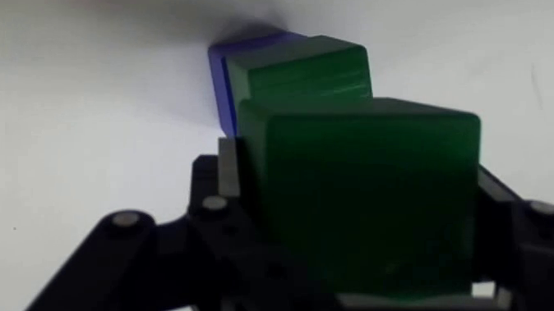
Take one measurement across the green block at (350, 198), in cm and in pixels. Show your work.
Actual size ≈ 5.2 cm
Edge pixels: (256, 198), (474, 198)
Size in pixels = 474 - 256 = 218 px
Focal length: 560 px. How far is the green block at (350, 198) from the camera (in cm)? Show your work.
Depth = focal length · actual size / size in pixels = 560 · 5.2 / 218 = 13.4 cm
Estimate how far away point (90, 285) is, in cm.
9.8
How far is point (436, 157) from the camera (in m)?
0.13
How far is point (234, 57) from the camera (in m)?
0.26
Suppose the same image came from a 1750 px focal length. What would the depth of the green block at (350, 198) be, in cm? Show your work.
Depth = focal length · actual size / size in pixels = 1750 · 5.2 / 218 = 41.7 cm
